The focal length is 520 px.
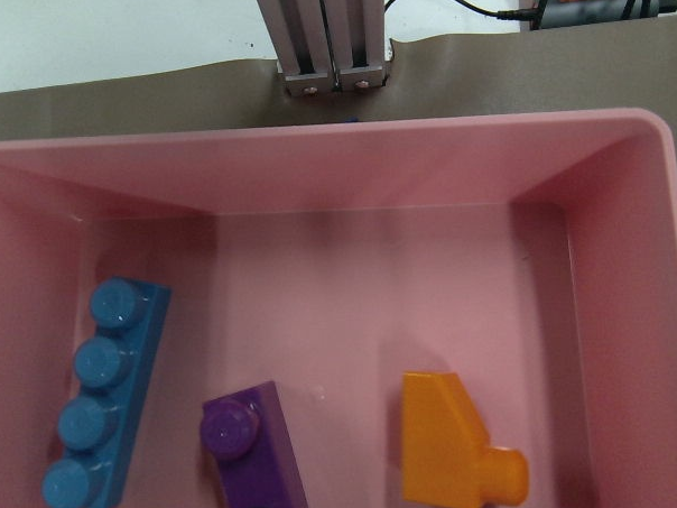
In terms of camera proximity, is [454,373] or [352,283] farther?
[352,283]

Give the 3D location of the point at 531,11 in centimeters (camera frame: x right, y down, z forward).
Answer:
(16.0, -20.0, 42.3)

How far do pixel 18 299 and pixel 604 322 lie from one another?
311mm

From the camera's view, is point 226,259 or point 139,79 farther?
point 139,79

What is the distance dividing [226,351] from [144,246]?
0.087m

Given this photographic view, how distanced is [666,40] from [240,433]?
34.9 centimetres

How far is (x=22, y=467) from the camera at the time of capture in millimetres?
281

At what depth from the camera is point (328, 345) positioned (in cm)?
30.8

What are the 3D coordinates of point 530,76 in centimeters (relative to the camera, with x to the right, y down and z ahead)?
(12.3, -11.4, 32.9)

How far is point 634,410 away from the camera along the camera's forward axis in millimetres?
238

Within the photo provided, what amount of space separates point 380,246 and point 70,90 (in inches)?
9.52

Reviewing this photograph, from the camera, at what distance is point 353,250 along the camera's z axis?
31.8cm

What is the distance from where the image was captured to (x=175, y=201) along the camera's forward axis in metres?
0.309

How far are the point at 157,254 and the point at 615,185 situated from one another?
26.4 cm

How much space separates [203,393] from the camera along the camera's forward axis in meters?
0.310

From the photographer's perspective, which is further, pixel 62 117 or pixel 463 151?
pixel 62 117

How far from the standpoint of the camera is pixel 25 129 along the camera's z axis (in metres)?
0.357

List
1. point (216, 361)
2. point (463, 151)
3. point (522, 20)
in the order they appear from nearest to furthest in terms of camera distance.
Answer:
point (463, 151) < point (216, 361) < point (522, 20)

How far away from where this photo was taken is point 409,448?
26.8cm

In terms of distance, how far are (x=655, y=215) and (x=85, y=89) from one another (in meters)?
0.353

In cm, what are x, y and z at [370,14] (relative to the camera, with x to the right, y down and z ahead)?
(1.6, -12.4, 26.5)

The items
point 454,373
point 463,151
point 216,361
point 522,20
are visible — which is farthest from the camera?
point 522,20

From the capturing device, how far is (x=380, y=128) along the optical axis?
0.225 meters
